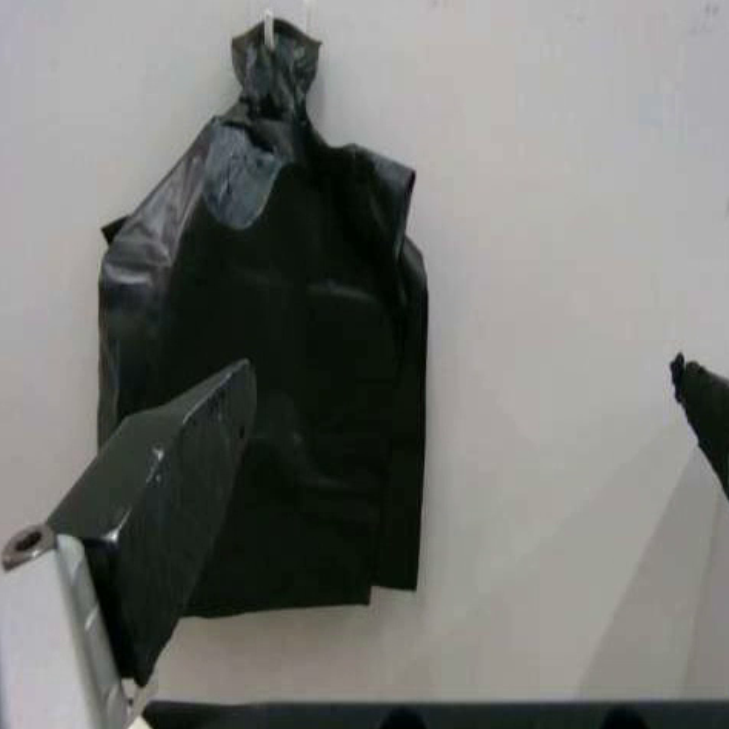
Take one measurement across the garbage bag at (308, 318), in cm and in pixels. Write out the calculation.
Physical size ≈ 30.1 cm
Edge pixels: (98, 316), (426, 320)
Size in the image = sqrt((426 - 98)^2 + (320 - 316)^2) = 328 px
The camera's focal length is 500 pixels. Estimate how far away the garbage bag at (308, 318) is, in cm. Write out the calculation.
Distance from the camera = focal length * physical size / size in the image = 500 * 30.1 / 328 = 45.9 cm
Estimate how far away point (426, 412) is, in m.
0.515
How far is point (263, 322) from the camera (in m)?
0.463
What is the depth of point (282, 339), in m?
0.467
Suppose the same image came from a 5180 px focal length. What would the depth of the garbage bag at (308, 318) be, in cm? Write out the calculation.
Distance from the camera = focal length * physical size / size in the image = 5180 * 30.1 / 328 = 475.4 cm
